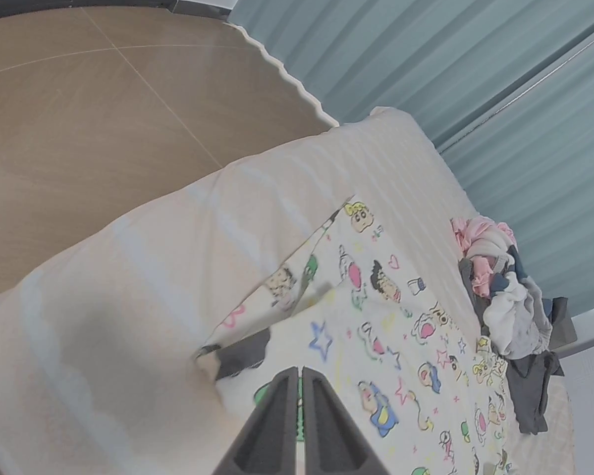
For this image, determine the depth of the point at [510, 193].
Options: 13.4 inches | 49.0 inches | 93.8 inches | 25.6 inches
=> 49.0 inches
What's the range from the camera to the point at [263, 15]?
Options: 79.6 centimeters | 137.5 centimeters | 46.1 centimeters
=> 137.5 centimeters
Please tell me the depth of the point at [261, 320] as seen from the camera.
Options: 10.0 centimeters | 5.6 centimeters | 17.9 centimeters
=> 17.9 centimeters
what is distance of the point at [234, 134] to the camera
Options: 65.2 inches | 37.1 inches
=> 37.1 inches
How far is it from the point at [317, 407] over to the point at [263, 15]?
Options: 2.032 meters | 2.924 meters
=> 2.032 meters
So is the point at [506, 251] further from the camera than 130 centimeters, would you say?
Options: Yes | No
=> No
